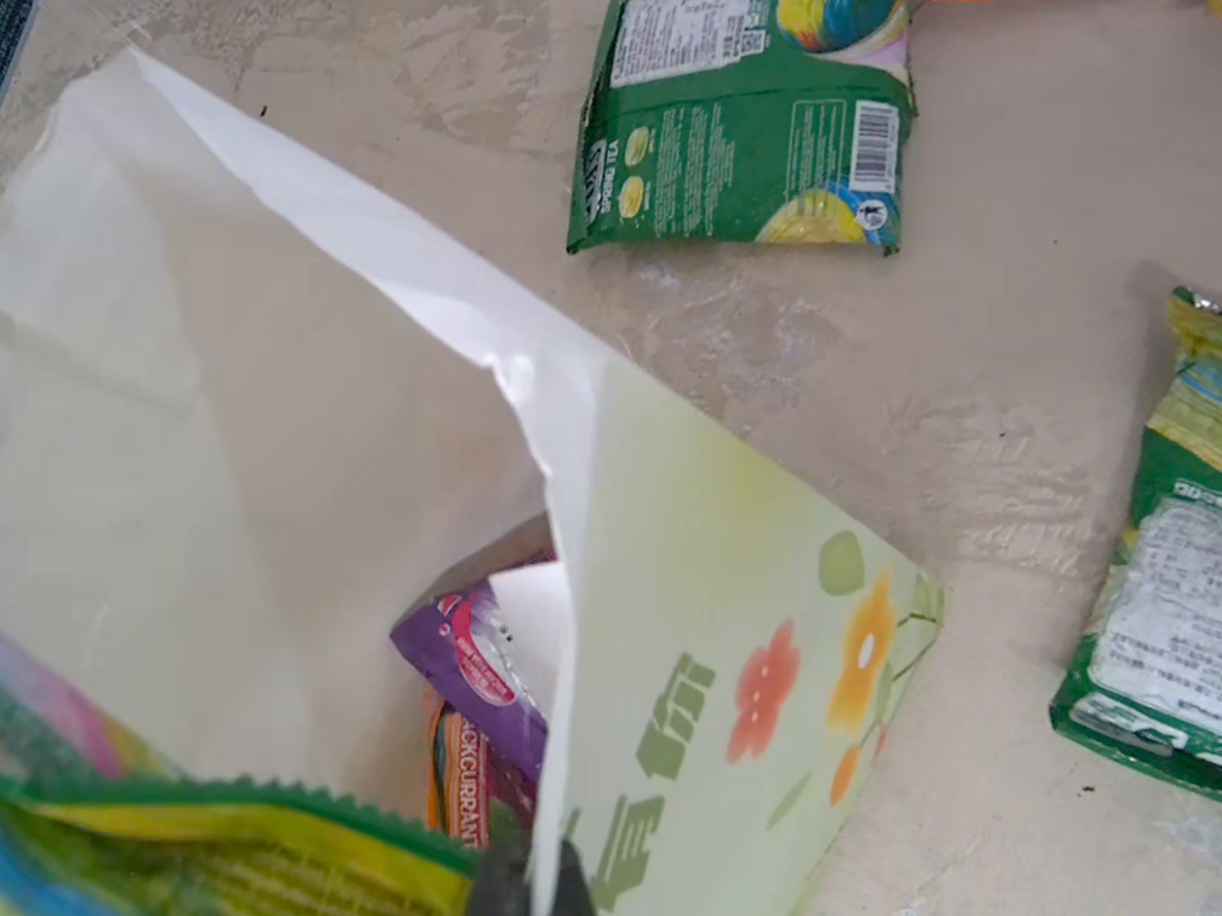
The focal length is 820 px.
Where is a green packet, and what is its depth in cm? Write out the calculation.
Location: (751, 107)
Opposite edges: (584, 107), (914, 108)
Apparent span = sqrt((914 - 584)**2 + (108 - 107)**2) = 330 px
Actual span ~ 14.7 cm
Depth = focal length * actual span / apparent span = 820 * 14.7 / 330 = 36.5 cm
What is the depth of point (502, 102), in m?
0.455
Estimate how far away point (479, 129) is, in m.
0.456
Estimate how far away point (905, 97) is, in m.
0.347
